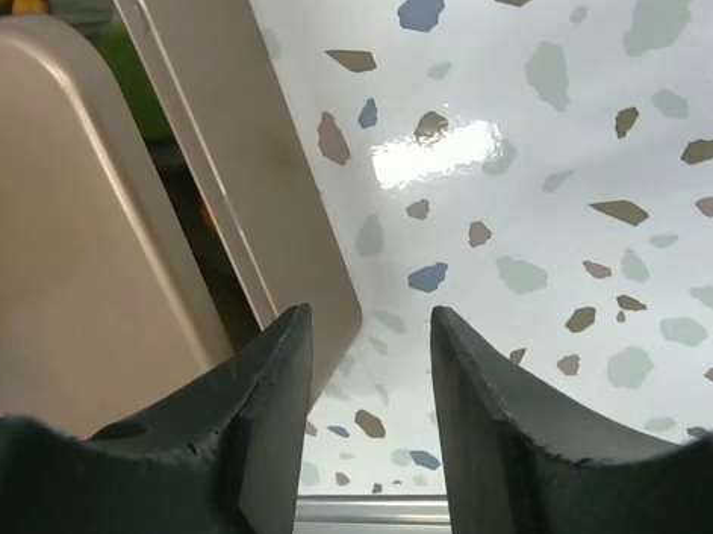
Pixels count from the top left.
Which object has the greater depth, the spot at column 550, row 245 or the spot at column 460, row 395?
a. the spot at column 550, row 245
b. the spot at column 460, row 395
=> a
The spot at column 189, row 315 is how far from the camera?
a. 3.9 in
b. 15.5 in
c. 7.8 in
=> c
For this image, determine the depth of the spot at column 21, row 58.
a. 25.7 in
b. 12.9 in
c. 6.5 in
=> c
